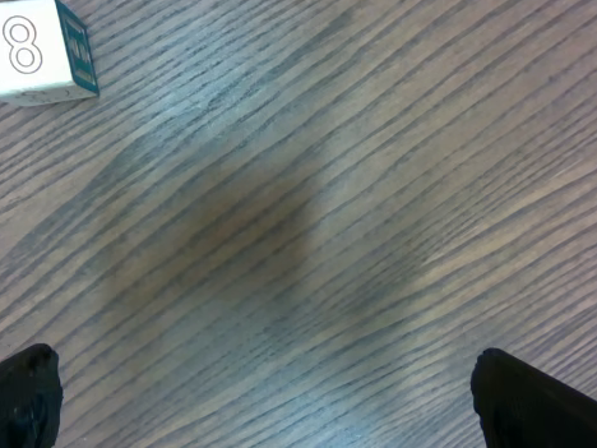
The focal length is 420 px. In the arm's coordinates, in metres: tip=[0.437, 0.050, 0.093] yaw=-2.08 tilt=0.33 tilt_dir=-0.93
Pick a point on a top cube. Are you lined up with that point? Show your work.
Top cube: at (28, 32)
Spot straight below the gripper: (247, 264)
Gap right in the image ~ -0.077 m
Gap up in the image ~ 0.090 m
Image right, in the arm's axes = (cos(yaw), sin(yaw)) = (cos(-2.08), sin(-2.08)) = (-0.487, -0.873)
Image up, in the arm's axes = (-sin(yaw), cos(yaw)) = (0.873, -0.487)
Move = gap right * image right + gap up * image up = -0.077 * (-0.487, -0.873) + 0.090 * (0.873, -0.487) = (0.116, 0.023) m
New position = tip + move = (0.437, 0.050) + (0.116, 0.023) = (0.553, 0.073) m
Length of the move = sqrt(0.116**2 + 0.023**2) = 0.118 m
Lined up (within 0.02 m)? 0.118 >= 0.02, so no
